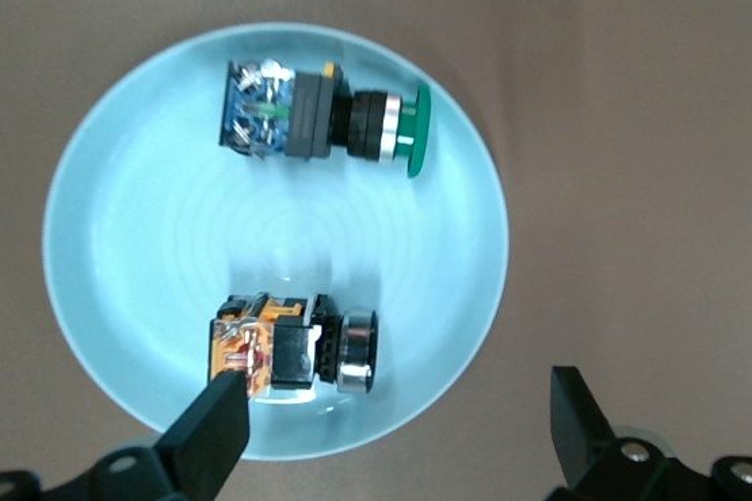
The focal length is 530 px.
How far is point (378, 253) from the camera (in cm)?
24.1
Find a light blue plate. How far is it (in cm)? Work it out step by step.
Position in the image: (167, 222)
Edge pixels: (56, 172), (496, 305)
Size in pixels = √((496 − 56)² + (305 − 172)²) = 460 px
Physical size ≈ 18.4 cm
Depth = focal length × physical size ÷ size in pixels = 530 × 18.4 ÷ 460 = 21.2 cm
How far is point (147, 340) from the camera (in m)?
0.228
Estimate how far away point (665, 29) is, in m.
0.248
